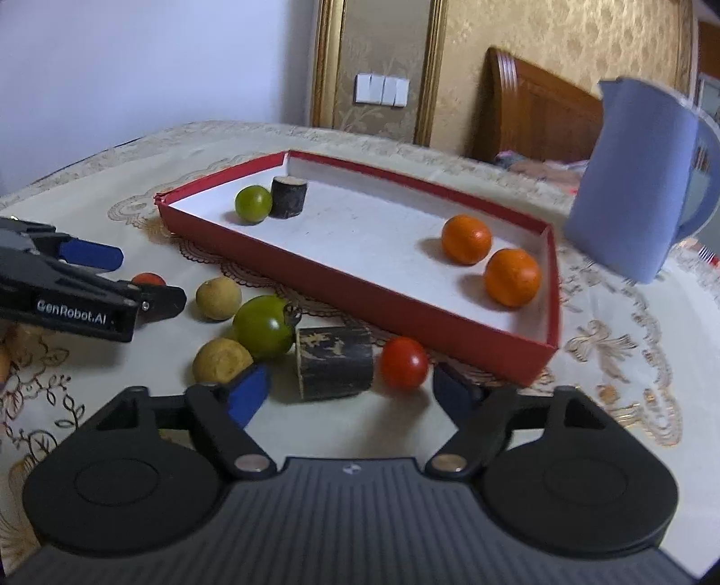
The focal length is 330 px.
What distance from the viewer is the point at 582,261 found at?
0.995 ft

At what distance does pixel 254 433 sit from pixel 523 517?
0.410 feet

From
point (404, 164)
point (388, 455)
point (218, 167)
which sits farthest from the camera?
point (404, 164)

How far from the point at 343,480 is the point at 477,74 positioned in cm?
132.1

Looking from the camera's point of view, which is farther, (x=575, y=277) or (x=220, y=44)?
(x=220, y=44)

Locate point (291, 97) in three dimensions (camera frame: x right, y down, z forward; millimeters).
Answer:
(-184, -590, 932)

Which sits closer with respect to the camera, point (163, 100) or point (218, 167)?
point (218, 167)

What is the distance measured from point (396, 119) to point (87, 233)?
964mm

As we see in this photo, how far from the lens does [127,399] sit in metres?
0.075

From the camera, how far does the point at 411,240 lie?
0.289 m

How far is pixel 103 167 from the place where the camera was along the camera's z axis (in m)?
0.448

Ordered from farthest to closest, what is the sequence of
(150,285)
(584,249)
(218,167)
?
(218,167) → (584,249) → (150,285)

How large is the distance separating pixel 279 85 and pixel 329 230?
0.852m

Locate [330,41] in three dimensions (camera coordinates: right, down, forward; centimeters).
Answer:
(-5.5, -69.4, 77.4)

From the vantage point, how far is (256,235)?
27.8cm

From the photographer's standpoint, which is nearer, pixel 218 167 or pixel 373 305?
pixel 373 305

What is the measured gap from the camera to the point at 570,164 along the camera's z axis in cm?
116.4

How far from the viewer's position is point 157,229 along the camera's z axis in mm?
279

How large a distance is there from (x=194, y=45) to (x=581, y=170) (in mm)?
1510

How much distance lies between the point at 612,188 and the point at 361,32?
85.5 cm

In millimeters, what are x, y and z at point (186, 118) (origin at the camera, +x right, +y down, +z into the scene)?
(-500, -507, 848)

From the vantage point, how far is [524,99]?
3.278 ft

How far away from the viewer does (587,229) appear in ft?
1.052
